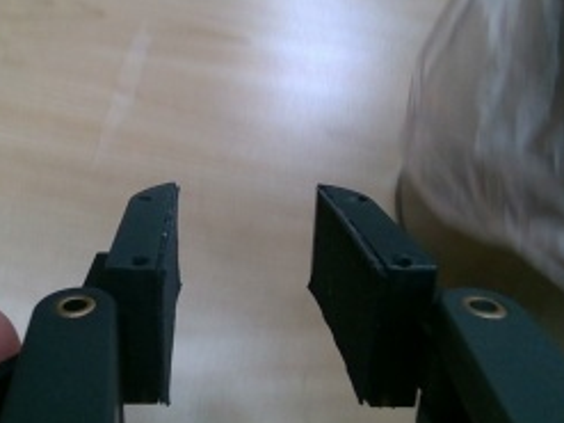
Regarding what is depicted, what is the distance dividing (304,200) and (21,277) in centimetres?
10.5

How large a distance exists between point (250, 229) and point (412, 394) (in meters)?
0.103

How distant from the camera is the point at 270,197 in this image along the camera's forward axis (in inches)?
7.46

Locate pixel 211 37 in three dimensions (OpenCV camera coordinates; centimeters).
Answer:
(-3.5, -8.4, 23.5)

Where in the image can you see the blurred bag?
(562, 94)

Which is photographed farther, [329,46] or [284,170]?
[329,46]

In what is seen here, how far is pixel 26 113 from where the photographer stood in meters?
0.179

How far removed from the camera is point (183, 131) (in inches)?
7.74

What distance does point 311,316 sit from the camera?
0.167 meters

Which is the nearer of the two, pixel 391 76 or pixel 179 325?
pixel 179 325

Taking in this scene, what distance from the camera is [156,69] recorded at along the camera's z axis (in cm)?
21.2

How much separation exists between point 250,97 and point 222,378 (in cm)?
12.3

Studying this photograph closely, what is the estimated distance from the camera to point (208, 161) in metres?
0.191

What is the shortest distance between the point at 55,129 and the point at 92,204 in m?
0.038

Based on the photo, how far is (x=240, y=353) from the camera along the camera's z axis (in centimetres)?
15.3

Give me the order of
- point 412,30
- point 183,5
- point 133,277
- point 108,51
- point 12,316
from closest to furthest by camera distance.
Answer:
point 133,277, point 12,316, point 108,51, point 183,5, point 412,30

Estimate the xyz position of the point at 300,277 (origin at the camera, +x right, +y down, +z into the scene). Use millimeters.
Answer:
(5, 23, 174)

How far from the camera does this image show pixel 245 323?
159 mm
